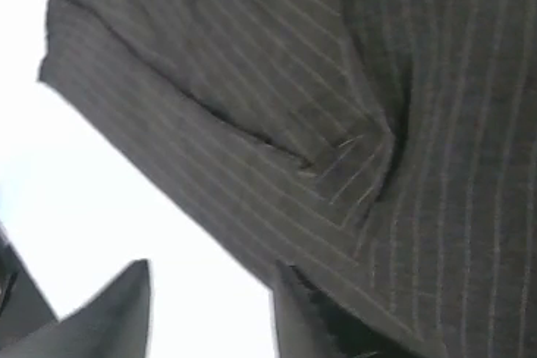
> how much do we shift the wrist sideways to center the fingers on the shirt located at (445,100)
Right 11.2 cm
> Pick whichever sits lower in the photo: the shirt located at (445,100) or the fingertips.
The fingertips
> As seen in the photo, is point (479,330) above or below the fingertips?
Below
